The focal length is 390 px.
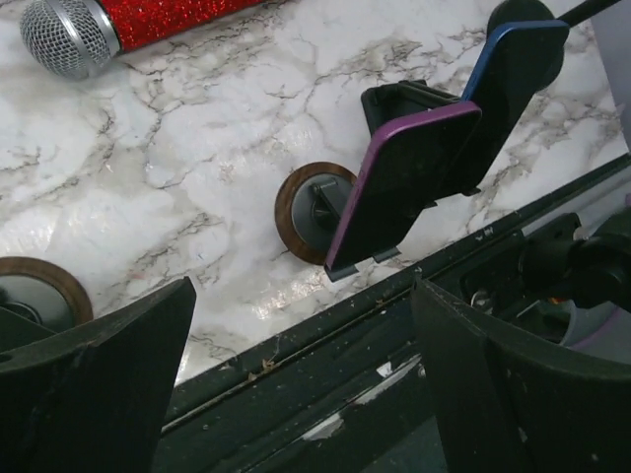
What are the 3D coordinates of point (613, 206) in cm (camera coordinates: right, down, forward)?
(39.9, -4.7, 51.5)

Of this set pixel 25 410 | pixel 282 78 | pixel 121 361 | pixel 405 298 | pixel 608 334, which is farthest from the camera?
pixel 608 334

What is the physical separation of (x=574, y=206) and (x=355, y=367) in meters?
0.35

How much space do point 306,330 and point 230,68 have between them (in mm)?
235

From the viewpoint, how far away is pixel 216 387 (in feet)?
1.03

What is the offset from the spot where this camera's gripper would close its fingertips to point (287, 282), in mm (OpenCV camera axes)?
(-20, 17, 187)

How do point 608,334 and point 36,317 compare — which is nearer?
point 36,317

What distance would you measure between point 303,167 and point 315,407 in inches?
8.41

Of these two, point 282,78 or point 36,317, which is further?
point 282,78

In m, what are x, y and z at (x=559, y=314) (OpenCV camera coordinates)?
(0.294, 0.090, 0.465)

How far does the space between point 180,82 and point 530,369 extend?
0.32 m

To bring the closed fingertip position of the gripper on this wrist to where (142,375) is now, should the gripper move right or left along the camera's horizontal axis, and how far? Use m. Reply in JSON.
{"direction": "left", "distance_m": 0.043}

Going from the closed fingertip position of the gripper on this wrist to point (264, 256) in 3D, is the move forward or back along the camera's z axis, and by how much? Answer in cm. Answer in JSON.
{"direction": "forward", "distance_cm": 18.1}

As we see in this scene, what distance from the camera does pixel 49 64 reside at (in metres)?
0.25

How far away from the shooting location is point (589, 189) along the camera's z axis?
49.8 cm

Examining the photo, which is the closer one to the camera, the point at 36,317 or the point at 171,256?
the point at 36,317

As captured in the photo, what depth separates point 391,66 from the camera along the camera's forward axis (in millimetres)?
389

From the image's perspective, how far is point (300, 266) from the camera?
1.121ft

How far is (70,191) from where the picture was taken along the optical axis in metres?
0.28

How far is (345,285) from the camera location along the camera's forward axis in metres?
0.36

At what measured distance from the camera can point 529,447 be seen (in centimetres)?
7.0

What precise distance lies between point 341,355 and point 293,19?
12.24 inches

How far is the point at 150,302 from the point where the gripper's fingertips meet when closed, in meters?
0.06

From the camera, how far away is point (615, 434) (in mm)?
54

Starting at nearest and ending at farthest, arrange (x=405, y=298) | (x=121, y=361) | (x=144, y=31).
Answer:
(x=121, y=361) < (x=144, y=31) < (x=405, y=298)

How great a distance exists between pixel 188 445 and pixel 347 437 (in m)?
0.14

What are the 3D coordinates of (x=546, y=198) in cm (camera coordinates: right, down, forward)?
(27.9, -5.2, 46.7)
